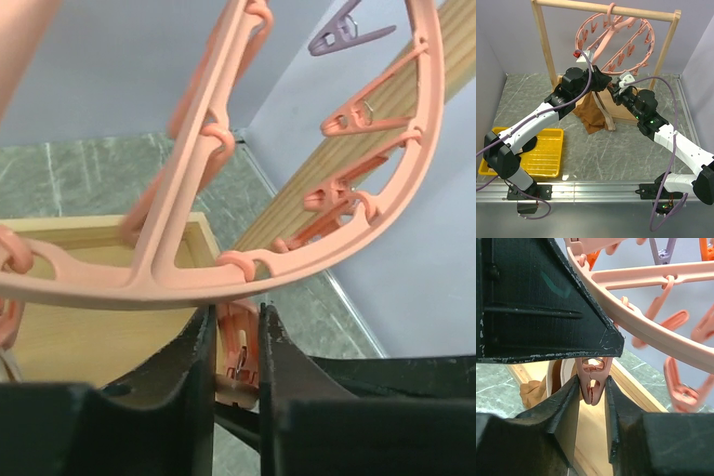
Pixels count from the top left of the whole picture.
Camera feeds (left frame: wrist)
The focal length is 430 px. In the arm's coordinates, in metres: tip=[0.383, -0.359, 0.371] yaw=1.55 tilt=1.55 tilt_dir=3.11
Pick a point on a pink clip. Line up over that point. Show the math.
Pink clip: pixel (237, 348)
Where the gripper would land: (242, 312)
Gap right in the image ≈ 0.000 m
Gap up in the image ≈ -0.011 m
Image right, in the arm's axes = (cos(yaw), sin(yaw)) = (cos(1.55), sin(1.55)) = (0.021, 1.000)
Image up, in the arm's axes = (-sin(yaw), cos(yaw)) = (-1.000, 0.021)
Move = gap right × image right + gap up × image up = 0.000 × (0.021, 1.000) + (-0.011) × (-1.000, 0.021) = (0.011, 0.000) m
Target = tip + move = (0.383, -0.359) + (0.011, 0.000) = (0.394, -0.359) m
Length of the move = √(0.011² + 0.000²) = 0.011 m
Already lined up (within 0.02 m)? 0.011 < 0.02, so yes
